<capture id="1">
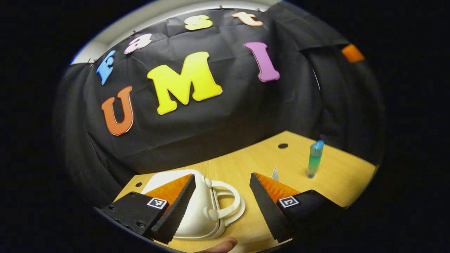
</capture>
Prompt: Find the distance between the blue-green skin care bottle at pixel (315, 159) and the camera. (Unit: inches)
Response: 7.6 inches

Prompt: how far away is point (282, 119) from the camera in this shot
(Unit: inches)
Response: 23.1 inches

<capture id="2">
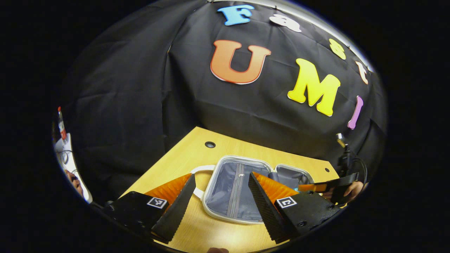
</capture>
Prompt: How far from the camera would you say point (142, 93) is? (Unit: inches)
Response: 16.8 inches

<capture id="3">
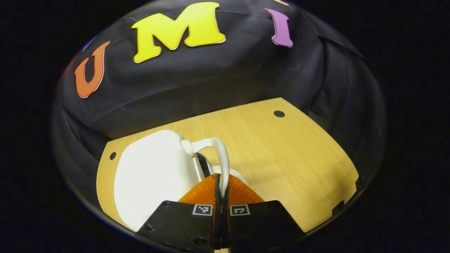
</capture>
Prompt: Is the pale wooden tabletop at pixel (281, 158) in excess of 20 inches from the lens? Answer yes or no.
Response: no

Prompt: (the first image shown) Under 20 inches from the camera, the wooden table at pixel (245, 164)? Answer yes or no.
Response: yes

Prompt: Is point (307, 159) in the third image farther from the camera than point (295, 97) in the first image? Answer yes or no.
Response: no

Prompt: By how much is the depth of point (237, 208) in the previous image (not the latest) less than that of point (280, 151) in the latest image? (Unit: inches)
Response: 4.7 inches

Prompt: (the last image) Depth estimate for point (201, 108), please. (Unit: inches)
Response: 18.4 inches

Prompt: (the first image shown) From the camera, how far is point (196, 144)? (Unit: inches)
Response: 20.8 inches

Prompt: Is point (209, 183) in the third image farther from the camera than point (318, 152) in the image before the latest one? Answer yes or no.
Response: no

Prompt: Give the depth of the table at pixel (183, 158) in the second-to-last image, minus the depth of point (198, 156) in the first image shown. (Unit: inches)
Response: -6.6 inches

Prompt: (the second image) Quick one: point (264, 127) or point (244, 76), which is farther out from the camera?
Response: point (264, 127)

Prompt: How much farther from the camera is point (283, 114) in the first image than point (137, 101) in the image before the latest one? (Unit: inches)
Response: 6.5 inches

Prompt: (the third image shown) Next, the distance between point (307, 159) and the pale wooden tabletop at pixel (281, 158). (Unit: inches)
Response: 3.8 inches

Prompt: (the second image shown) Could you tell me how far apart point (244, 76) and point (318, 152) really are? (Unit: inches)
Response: 29.3 inches

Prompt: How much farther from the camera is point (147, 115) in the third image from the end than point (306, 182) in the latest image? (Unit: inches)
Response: 9.7 inches

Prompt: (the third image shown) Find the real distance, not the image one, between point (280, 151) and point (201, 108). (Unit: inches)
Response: 14.3 inches

